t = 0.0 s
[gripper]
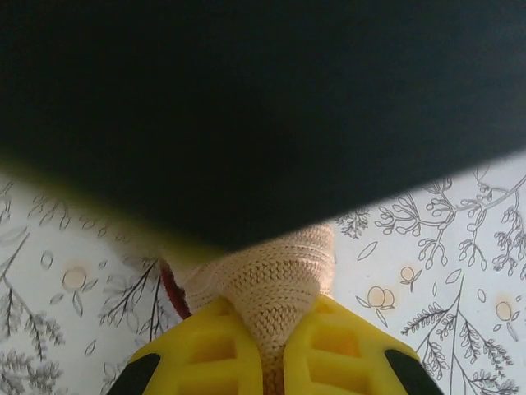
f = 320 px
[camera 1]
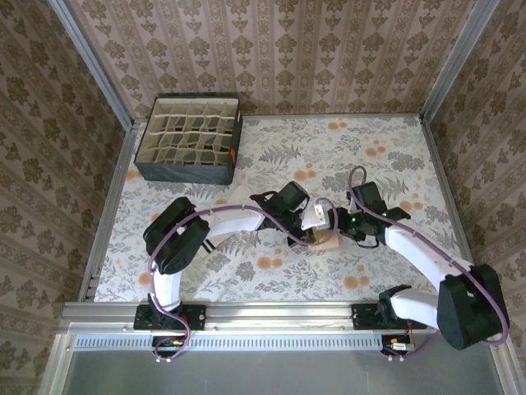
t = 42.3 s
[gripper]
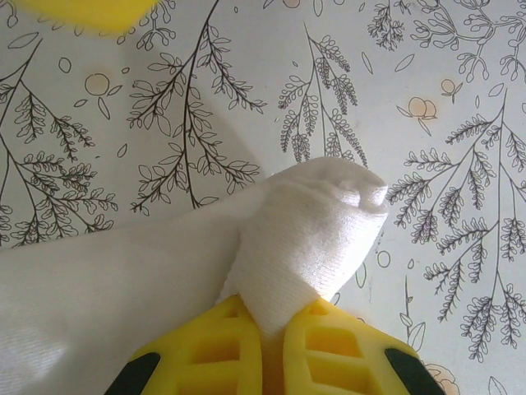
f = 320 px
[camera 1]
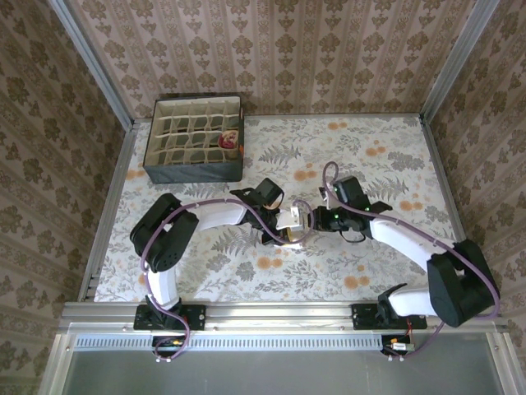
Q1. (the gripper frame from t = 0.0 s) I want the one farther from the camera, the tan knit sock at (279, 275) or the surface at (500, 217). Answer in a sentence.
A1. That would be the surface at (500, 217).

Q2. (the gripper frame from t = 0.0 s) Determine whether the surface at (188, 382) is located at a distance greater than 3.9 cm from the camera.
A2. yes

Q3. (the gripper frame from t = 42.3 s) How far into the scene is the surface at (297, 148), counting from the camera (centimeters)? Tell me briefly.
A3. Maybe 12.8 cm.

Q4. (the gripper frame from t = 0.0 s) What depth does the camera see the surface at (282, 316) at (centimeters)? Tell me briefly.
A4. Approximately 7.5 cm.

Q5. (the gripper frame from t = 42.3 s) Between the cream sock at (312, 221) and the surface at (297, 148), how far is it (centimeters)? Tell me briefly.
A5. Somewhere around 5.6 cm.

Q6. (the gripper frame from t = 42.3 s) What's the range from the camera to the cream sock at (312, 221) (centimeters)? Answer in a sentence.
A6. The depth is 7.8 cm.

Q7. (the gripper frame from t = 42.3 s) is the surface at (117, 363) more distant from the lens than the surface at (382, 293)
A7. no

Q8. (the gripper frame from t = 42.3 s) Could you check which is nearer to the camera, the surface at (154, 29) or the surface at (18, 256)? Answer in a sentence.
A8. That would be the surface at (18, 256).

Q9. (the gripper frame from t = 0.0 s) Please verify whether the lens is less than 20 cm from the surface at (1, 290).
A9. yes

